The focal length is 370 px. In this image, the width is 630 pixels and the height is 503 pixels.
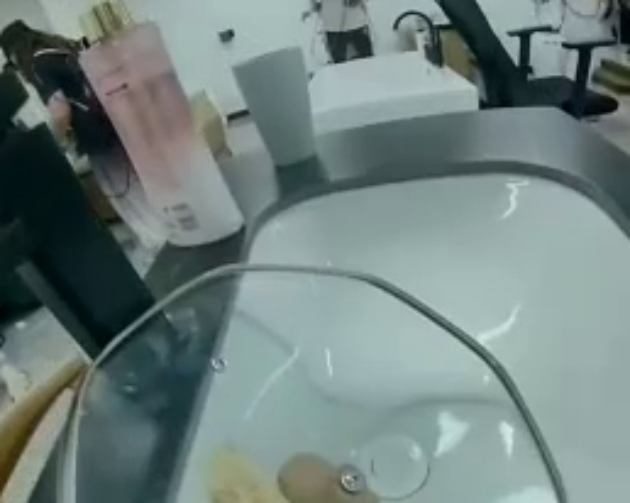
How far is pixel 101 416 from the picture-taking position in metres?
0.17

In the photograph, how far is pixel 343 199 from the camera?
371 millimetres

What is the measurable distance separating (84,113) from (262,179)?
1.59 meters

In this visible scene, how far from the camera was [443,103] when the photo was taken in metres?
1.48

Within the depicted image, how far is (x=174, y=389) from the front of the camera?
0.619 feet

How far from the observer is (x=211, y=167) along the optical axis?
308 mm

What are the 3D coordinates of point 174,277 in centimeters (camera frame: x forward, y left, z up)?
(29.6, 11.7, -1.8)

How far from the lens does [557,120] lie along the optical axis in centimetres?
44.2

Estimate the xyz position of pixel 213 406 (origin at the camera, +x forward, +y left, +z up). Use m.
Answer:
(0.186, 0.056, -0.085)

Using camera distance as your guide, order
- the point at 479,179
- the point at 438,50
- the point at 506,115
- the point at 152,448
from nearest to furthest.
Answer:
1. the point at 152,448
2. the point at 479,179
3. the point at 506,115
4. the point at 438,50

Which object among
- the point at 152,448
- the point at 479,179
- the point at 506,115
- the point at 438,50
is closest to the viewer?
the point at 152,448

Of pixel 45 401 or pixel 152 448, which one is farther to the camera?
pixel 45 401

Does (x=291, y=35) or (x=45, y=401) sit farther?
(x=291, y=35)

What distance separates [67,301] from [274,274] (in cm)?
16.0

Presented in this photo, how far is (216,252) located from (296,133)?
0.18 meters

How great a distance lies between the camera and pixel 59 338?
1.65 m

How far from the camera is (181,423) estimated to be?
173mm

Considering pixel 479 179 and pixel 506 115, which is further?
pixel 506 115

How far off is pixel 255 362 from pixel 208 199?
156 millimetres

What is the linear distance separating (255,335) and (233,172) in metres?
0.29

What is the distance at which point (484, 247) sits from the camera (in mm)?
292

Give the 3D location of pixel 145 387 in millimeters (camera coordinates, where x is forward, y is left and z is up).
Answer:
(185, 97, -75)

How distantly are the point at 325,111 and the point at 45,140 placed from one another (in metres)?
1.53
